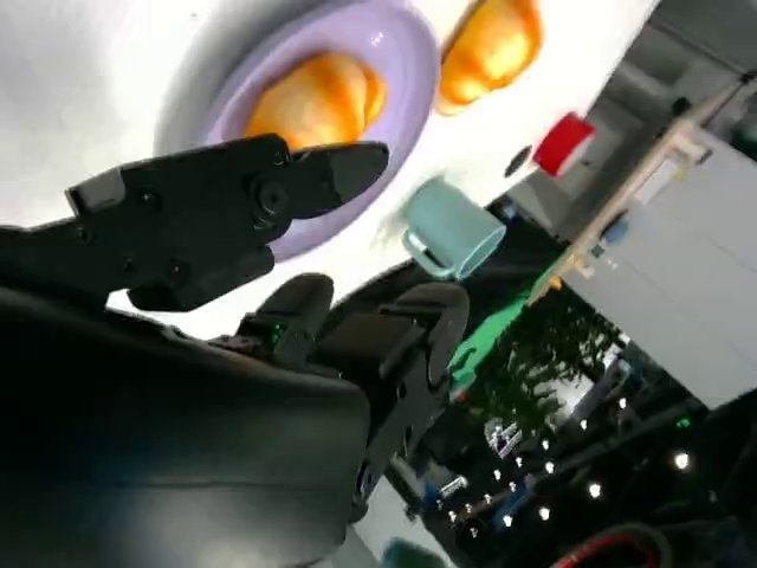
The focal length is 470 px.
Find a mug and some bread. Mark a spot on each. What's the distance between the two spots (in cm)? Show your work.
Mug: pixel (447, 227), depth ≈ 50.0 cm
Bread: pixel (329, 99), depth ≈ 25.5 cm
Gap in the image plane ≈ 10.8 cm
Depth gap = 50.0 - 25.5 = 24.5 cm
Straight-line distance = √(gap in the image plane² + depth gap²) = √(10.8² + 24.5²) = 26.8 cm
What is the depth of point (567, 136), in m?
0.699
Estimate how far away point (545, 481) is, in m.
4.374
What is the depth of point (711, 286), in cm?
216.4
